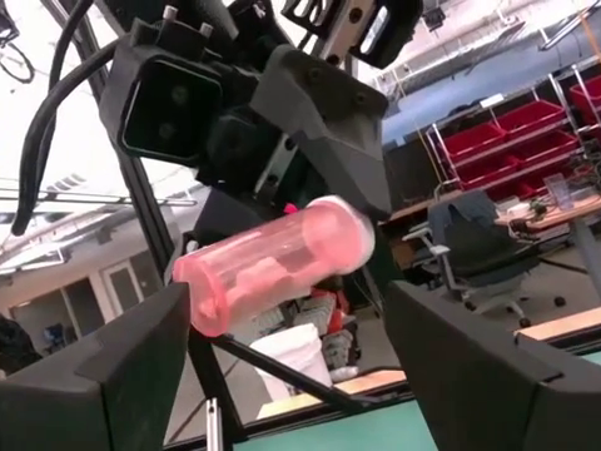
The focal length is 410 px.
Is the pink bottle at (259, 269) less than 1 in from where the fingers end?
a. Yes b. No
a
